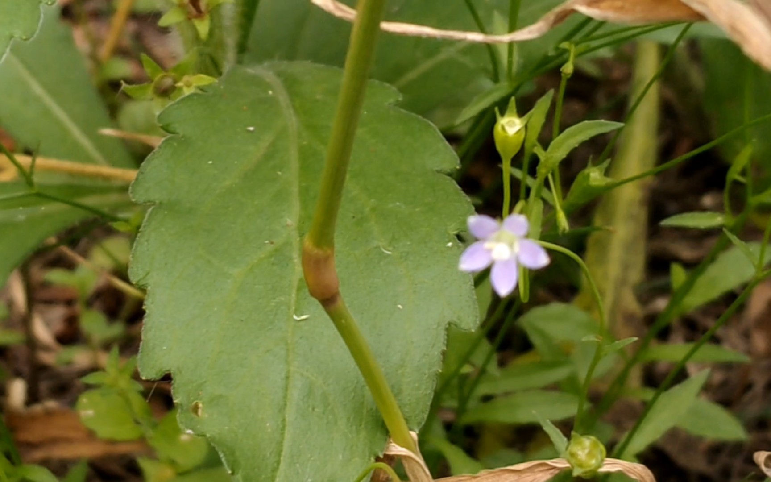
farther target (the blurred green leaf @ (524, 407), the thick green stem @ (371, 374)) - The blurred green leaf
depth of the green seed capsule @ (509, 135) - 17.1 cm
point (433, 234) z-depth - 19.6 cm
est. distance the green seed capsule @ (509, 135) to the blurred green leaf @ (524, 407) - 6.2 cm
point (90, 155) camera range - 27.3 cm
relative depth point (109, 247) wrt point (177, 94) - 8.7 cm
